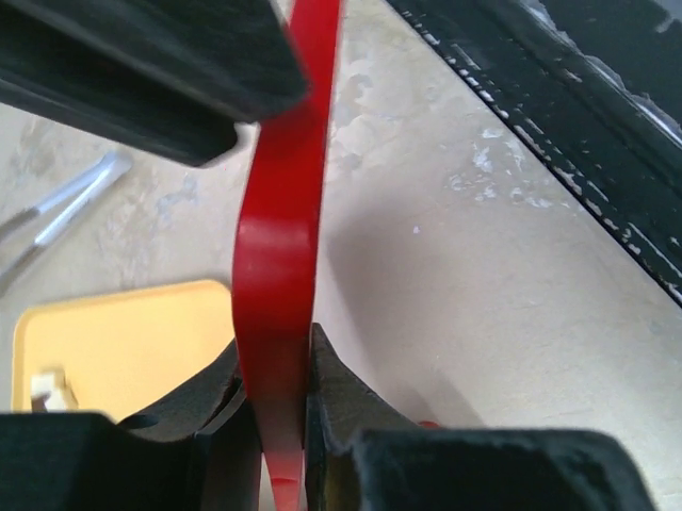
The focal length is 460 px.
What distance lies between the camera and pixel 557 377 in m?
0.311

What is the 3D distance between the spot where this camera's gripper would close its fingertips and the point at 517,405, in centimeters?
23.1

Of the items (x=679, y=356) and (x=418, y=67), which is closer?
(x=679, y=356)

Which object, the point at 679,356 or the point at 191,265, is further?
the point at 191,265

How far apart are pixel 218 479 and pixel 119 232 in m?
0.467

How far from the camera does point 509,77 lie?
34.6cm

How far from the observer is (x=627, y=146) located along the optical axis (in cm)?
31.2

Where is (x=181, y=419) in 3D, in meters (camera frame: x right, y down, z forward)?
(-0.026, 0.027, 0.073)

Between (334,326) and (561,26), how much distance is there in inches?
10.84

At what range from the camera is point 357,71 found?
1.299 feet

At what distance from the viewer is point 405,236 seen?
1.183 ft

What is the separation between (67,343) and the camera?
0.472 metres

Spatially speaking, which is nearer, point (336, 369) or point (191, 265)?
point (336, 369)

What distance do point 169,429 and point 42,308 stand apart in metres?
0.522

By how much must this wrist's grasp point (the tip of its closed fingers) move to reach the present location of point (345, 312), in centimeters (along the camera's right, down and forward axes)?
(2.1, 1.9, 22.2)

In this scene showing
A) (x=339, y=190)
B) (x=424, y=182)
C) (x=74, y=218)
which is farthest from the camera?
(x=74, y=218)

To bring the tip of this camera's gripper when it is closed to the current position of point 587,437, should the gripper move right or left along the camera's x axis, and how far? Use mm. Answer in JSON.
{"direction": "right", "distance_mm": 36}

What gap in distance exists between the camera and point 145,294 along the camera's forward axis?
0.439 m

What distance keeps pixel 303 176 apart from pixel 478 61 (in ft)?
1.099

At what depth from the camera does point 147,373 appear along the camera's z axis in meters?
0.429

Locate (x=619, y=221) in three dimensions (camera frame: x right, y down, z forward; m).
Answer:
(0.181, -0.022, 0.309)

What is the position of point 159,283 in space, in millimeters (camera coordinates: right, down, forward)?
(-181, 28, 442)

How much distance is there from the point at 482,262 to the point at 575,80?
0.141 meters

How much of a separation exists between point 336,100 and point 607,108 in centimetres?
20.4

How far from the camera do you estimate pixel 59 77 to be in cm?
6.1

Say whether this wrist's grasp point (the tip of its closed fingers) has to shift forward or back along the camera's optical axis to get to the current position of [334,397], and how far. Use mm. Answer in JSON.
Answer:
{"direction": "back", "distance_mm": 61}

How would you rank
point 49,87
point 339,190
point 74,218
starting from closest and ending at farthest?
point 49,87 → point 339,190 → point 74,218
